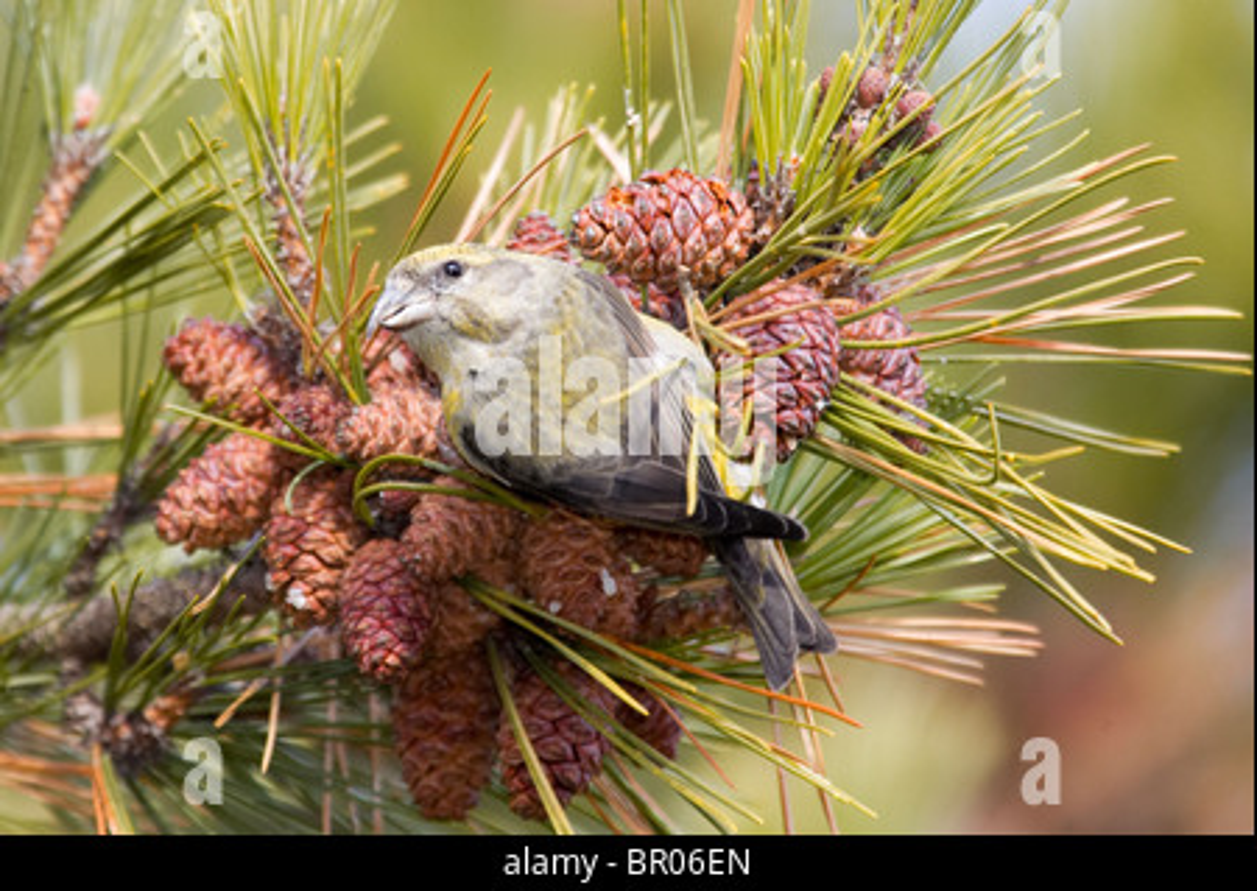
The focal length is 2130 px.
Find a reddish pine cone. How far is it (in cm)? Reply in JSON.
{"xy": [669, 230], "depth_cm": 53.4}
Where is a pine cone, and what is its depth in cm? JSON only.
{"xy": [780, 370], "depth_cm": 52.5}
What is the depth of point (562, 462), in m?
0.56
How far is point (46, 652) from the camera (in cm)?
62.9
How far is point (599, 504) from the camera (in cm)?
54.8
